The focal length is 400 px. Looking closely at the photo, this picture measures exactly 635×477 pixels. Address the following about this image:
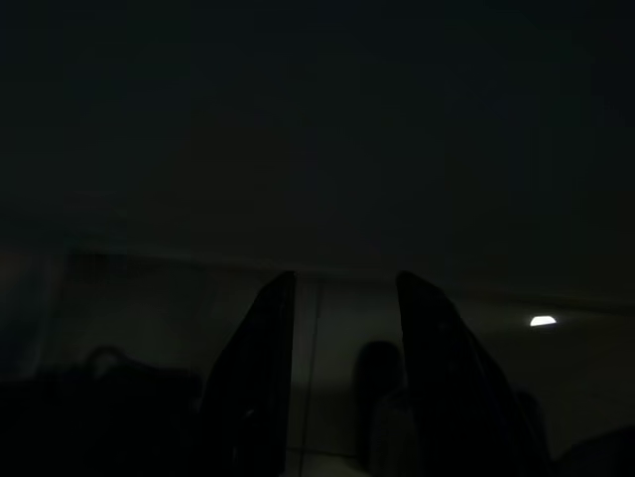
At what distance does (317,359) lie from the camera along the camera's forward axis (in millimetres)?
638

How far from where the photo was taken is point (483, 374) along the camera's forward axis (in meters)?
0.07

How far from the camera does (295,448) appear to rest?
2.005ft

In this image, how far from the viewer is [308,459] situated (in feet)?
1.99

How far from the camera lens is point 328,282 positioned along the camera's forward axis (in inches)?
25.57

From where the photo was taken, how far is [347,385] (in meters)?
0.63

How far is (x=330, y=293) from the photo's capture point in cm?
64.7

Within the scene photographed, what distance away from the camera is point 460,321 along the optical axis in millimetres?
85
